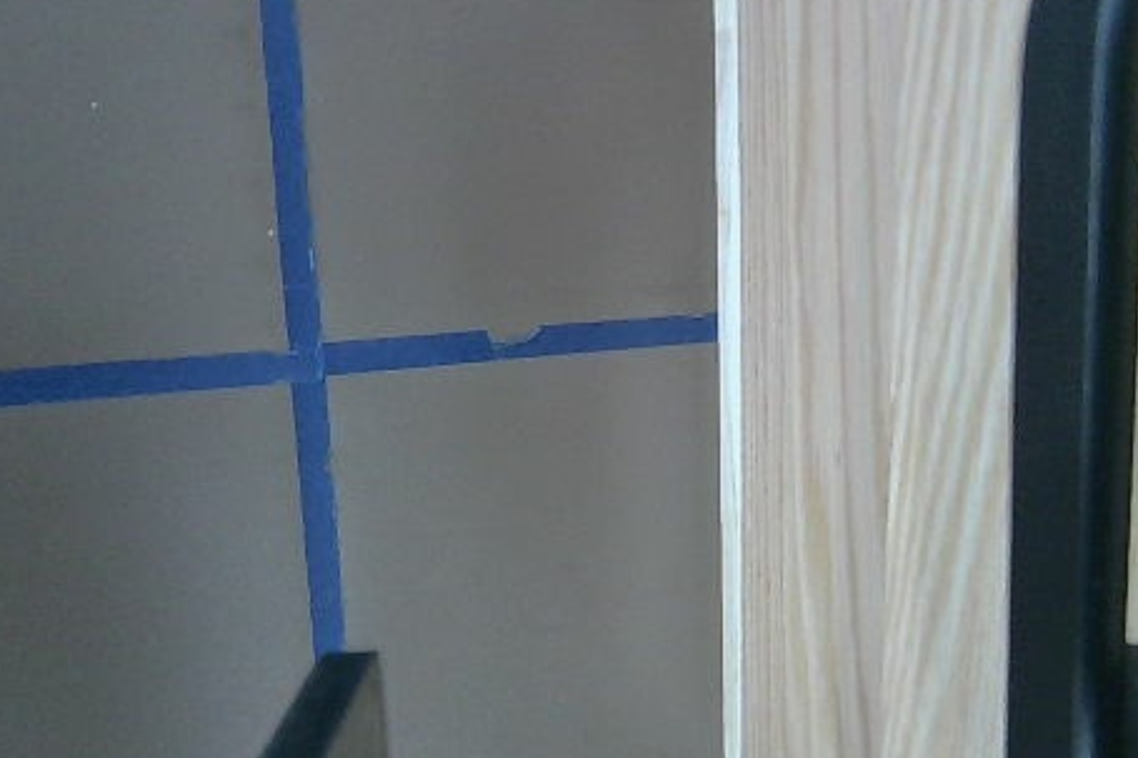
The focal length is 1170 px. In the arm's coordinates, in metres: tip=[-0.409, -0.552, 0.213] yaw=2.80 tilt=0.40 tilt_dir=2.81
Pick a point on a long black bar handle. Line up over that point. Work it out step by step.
Long black bar handle: pixel (1086, 63)
Spot straight below the gripper: (432, 401)
Offset right in the image ~ 0.023 m
Offset up in the image ~ 0.079 m
Image right, in the arm's axes = (cos(yaw), sin(yaw)) = (cos(2.80), sin(2.80)) = (-0.942, 0.335)
Image up, in the arm's axes = (-sin(yaw), cos(yaw)) = (-0.335, -0.942)
Move = offset right * image right + offset up * image up = 0.023 * (-0.942, 0.335) + 0.079 * (-0.335, -0.942) = (-0.048, -0.067) m
New position = tip + move = (-0.409, -0.552) + (-0.048, -0.067) = (-0.457, -0.619) m
Length of the move = sqrt((-0.048)**2 + (-0.067)**2) = 0.082 m
Lined up to begin with (within 0.02 m)? 0.082 >= 0.02, so no
